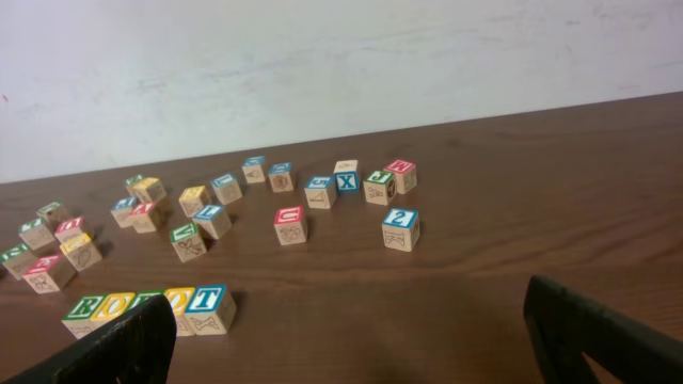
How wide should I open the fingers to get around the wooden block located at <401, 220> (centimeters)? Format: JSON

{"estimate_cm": 3.5}

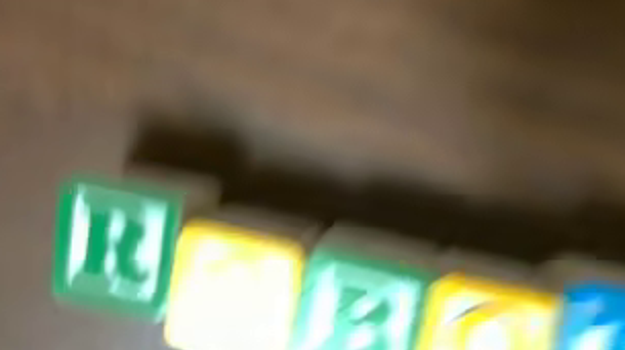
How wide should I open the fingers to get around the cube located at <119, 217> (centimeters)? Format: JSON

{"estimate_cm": 2.8}

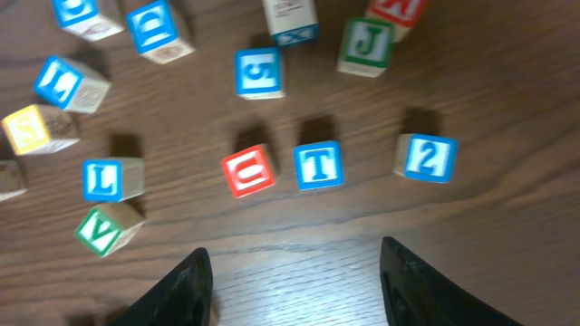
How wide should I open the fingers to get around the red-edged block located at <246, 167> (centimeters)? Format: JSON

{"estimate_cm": 3.2}

